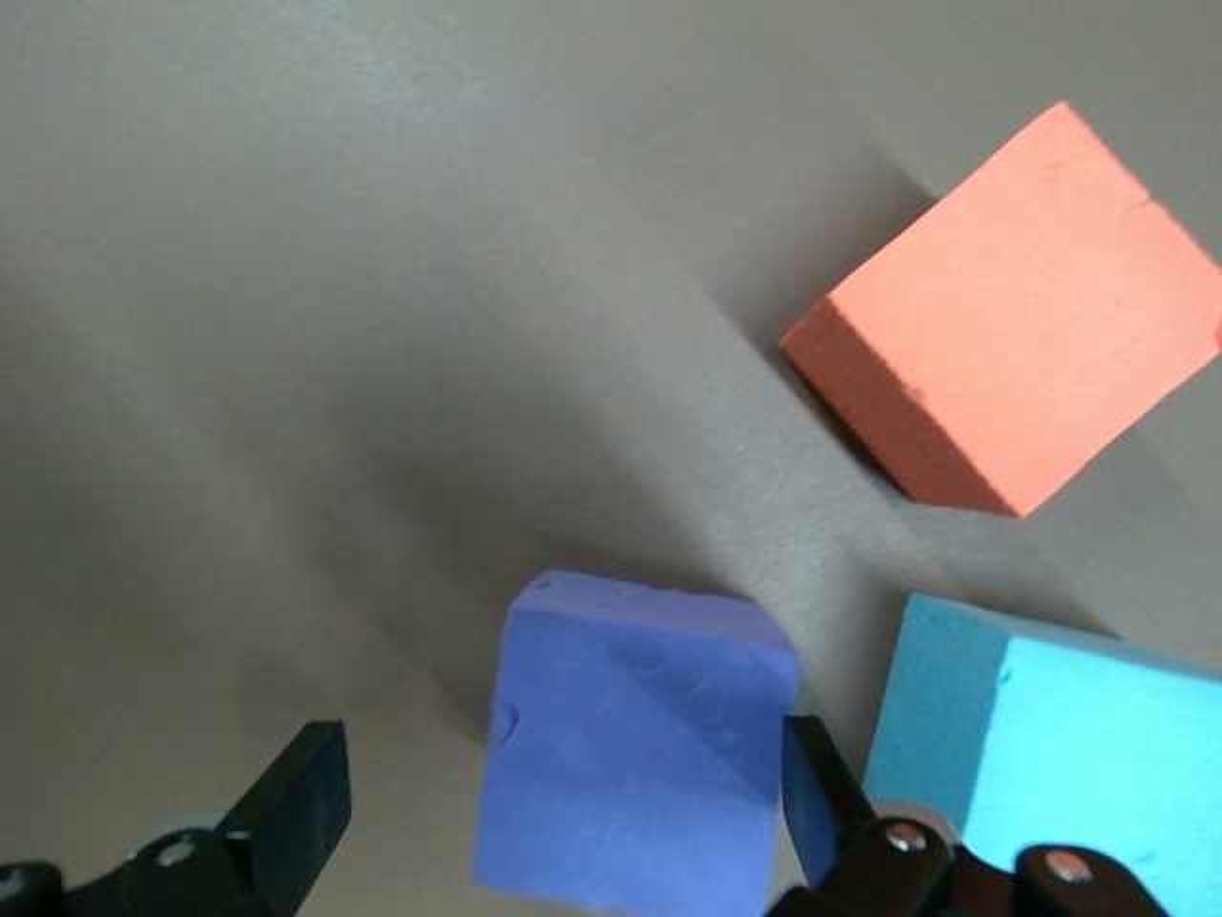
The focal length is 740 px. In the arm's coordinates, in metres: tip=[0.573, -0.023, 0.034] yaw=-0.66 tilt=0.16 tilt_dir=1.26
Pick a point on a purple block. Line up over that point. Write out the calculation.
Purple block: at (640, 736)
Where the gripper would land: (567, 730)
Gap right in the picture ≈ 0.017 m
Gap up in the picture ≈ 0.004 m
Picture right, in the arm's axes = (cos(yaw), sin(yaw)) = (cos(-0.66), sin(-0.66)) = (0.790, -0.613)
Picture up, in the arm's axes = (-sin(yaw), cos(yaw)) = (0.613, 0.790)
Move = gap right * picture right + gap up * picture up = 0.017 * (0.790, -0.613) + 0.004 * (0.613, 0.790) = (0.016, -0.007) m
Goal = tip + move = (0.573, -0.023) + (0.016, -0.007) = (0.589, -0.030) m
Distance to move = sqrt(0.016^2 + (-0.007)^2) = 0.017 m
Lined up to begin with (within 0.02 m)? 0.017 < 0.02, so yes
